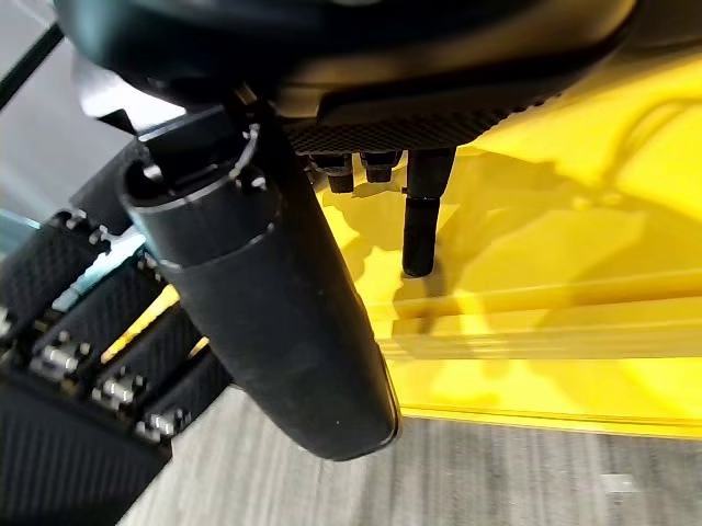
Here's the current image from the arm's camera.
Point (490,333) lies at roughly 14.3 cm from the camera.
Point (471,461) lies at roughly 60.8 cm from the camera.
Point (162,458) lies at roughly 10.8 cm from the camera.
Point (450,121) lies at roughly 6.2 cm from the camera.
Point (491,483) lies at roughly 57.8 cm from the camera.
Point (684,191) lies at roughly 12.8 cm from the camera.
